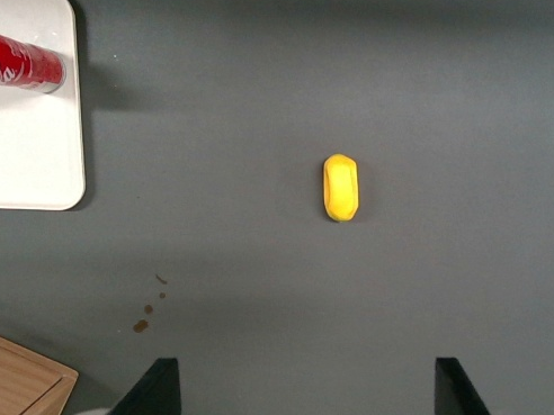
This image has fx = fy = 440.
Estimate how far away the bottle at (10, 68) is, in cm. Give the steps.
Real size ≈ 4.8 cm
Opposite edges: (6, 84), (17, 41)
Size in the image = sqrt((17 - 6)^2 + (84 - 41)^2) = 44 px
Distance = focal length * real size / size in the image = 440 * 4.8 / 44 = 48.0 cm
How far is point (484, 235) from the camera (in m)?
0.58
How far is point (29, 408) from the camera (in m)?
0.50
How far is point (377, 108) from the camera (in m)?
0.55
